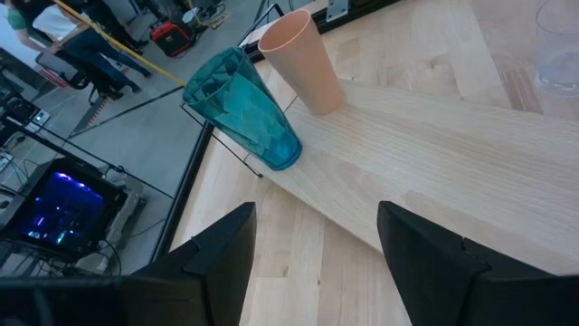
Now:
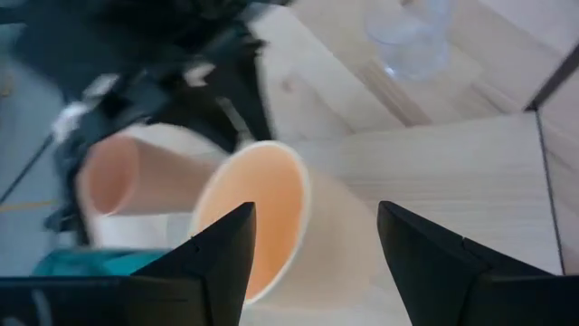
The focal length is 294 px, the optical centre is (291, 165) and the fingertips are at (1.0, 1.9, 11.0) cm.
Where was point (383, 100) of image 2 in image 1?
[511, 99]
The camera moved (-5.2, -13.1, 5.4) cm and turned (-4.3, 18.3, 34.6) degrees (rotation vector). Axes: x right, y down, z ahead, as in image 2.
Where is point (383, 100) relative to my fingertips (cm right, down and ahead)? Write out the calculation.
In image 1: (511, 99)
Lens distortion: small
Corrected for the turn = (511, 99) rotated by (4.3, -18.3, -34.6) degrees = (328, 10)
Parallax in y = 10 - 100 = -90 px
Pixels from centre = 10 - 165 = -155 px
Depth = (focal length * move down - pixels from centre * move ahead) / parallax = (294 * (-13.1) - (-155) * 5.4) / (-90) = (-3851.4 - (-837)) / (-90) = -3014.4 / (-90) = 33.5 cm
Right of the camera = (x - centre x) * depth / focal length = (383 - 291) * 33.5 / 294 = 10.5 cm
Down from the camera = (y - centre y) * depth / focal length = (100 - 165) * 33.5 / 294 = -7.4 cm
Offset = (right, down, depth) - fingertips = (10.5, -7.4, 33.5) - (1.0, 1.9, 11.0) = (9.5, -9.3, 22.5) cm
Between the fingers? no
